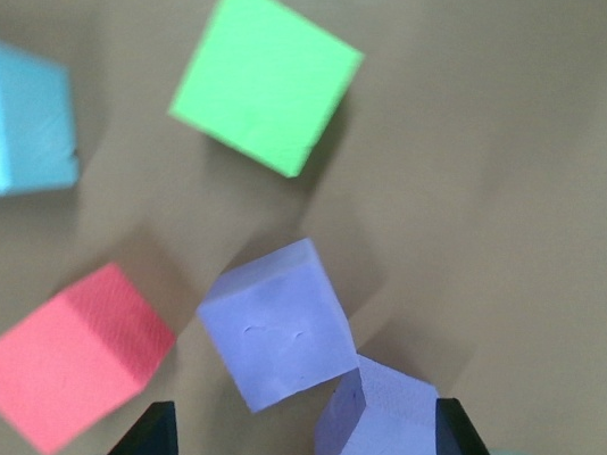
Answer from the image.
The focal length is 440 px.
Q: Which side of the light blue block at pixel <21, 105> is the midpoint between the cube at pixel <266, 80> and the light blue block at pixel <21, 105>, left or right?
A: right
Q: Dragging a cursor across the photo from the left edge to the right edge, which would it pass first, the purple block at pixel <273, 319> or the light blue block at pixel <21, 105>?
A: the light blue block
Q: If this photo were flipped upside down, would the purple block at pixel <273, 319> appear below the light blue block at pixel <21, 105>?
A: no
